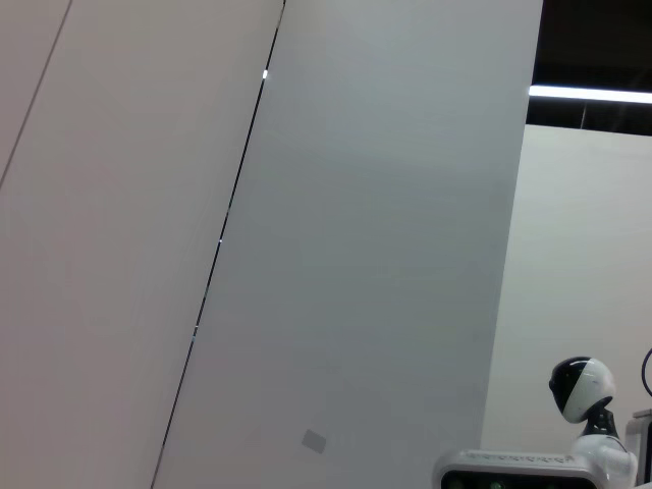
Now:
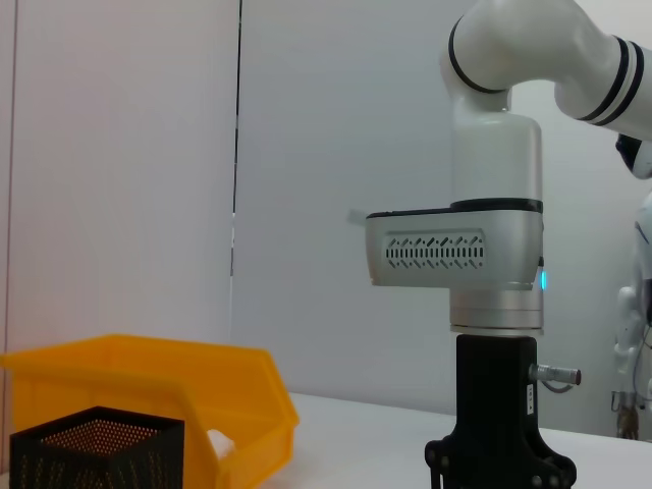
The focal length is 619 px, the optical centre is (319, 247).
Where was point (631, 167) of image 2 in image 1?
[562, 409]
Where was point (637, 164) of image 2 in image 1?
[568, 407]
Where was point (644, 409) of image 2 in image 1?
out of view
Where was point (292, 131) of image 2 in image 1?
[260, 329]
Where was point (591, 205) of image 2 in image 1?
[517, 436]
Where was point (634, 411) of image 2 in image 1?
out of view
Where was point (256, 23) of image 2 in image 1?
[245, 213]
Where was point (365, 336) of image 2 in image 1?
out of view
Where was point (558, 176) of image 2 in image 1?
[488, 400]
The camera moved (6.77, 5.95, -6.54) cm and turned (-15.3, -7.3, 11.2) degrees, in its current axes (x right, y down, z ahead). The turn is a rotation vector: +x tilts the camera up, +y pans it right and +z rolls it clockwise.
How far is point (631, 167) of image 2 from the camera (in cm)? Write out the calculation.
Match in image 1: (562, 409)
Lens distortion: small
Corrected for the turn = (562, 409) rotated by (15.3, 7.3, -11.2) degrees = (663, 186)
Parallax in x = 663 - 631 = 32 px
Pixels from centre = 663 - 319 = 344 px
Depth = (focal length * move right - pixels from centre * move ahead) / parallax = (619 * 6.77 - 344 * (-6.54)) / 32 = (4190.63 - (-2249.76)) / 32 = 6440.39 / 32 = 201.3 cm
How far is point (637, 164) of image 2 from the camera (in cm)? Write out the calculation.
Match in image 1: (568, 407)
Lens distortion: small
Corrected for the turn = (568, 407) rotated by (15.3, 7.3, -11.2) degrees = (670, 183)
Parallax in x = 670 - 637 = 33 px
Pixels from centre = 670 - 319 = 351 px
Depth = (focal length * move right - pixels from centre * move ahead) / parallax = (619 * 6.77 - 351 * (-6.54)) / 33 = (4190.63 - (-2295.54)) / 33 = 6486.17 / 33 = 196.6 cm
